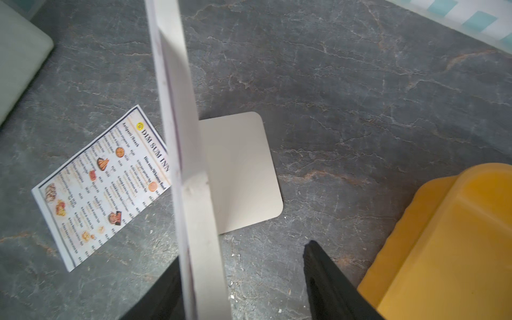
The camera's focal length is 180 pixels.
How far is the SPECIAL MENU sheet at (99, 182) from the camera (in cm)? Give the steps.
Actual size ≈ 14.0 cm
Edges: (76, 154), (130, 220)
Size in pixels = √((130 - 76)² + (220 - 154)²) = 85 px
Depth = focal length × actual size / size in pixels = 180 × 14.0 / 85 = 29.6 cm
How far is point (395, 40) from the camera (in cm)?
29.0
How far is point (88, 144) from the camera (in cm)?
29.3
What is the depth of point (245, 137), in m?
0.275
